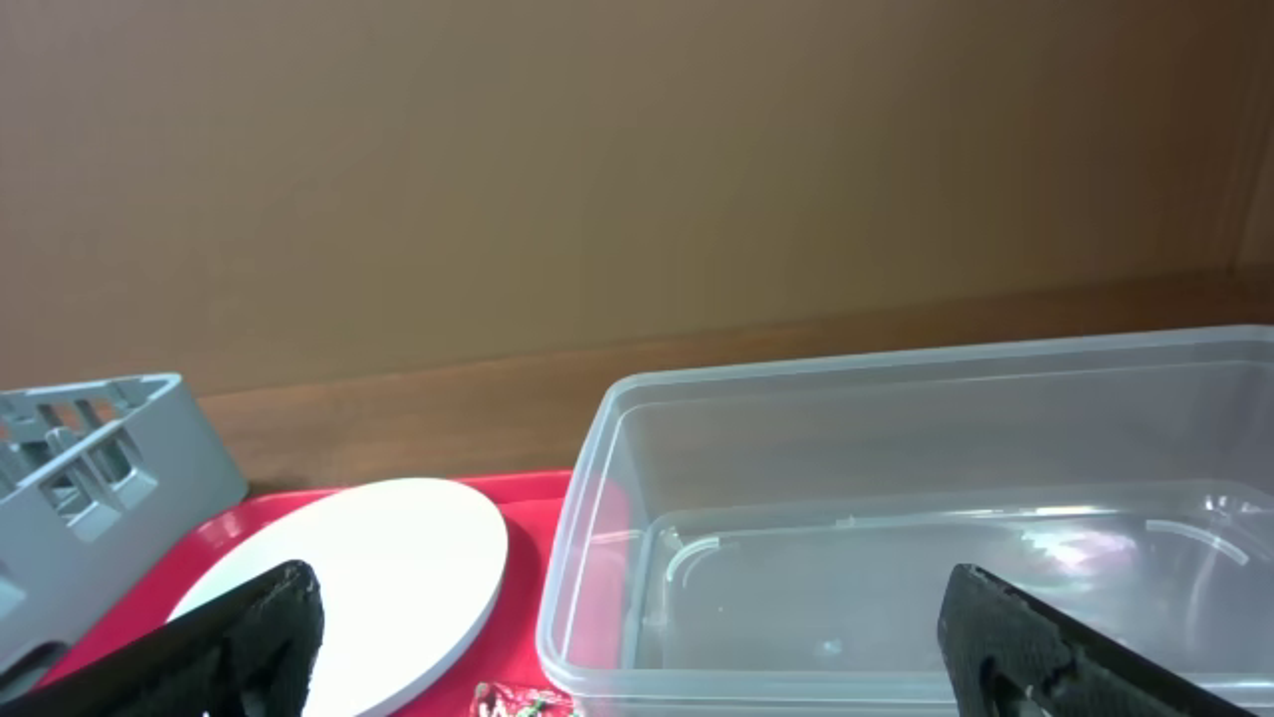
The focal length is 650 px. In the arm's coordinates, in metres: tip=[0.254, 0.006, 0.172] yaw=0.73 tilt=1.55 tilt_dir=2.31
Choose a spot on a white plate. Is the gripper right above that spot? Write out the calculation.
White plate: pixel (359, 578)
Going straight down, the gripper lands: below the image
Offset right in the image ≈ -0.189 m
Offset up in the image ≈ 0.211 m
Image right, in the arm's axes = (cos(yaw), sin(yaw)) = (cos(0.73), sin(0.73)) = (0.745, 0.667)
Image up, in the arm's axes = (-sin(yaw), cos(yaw)) = (-0.667, 0.745)
Move = offset right * image right + offset up * image up = -0.189 * (0.745, 0.667) + 0.211 * (-0.667, 0.745) = (-0.282, 0.031) m
Target = tip + move = (0.254, 0.006) + (-0.282, 0.031) = (-0.028, 0.037) m
Distance to move = sqrt((-0.282)^2 + 0.031^2) = 0.284 m
Lined up (within 0.02 m)? 0.284 >= 0.02, so no
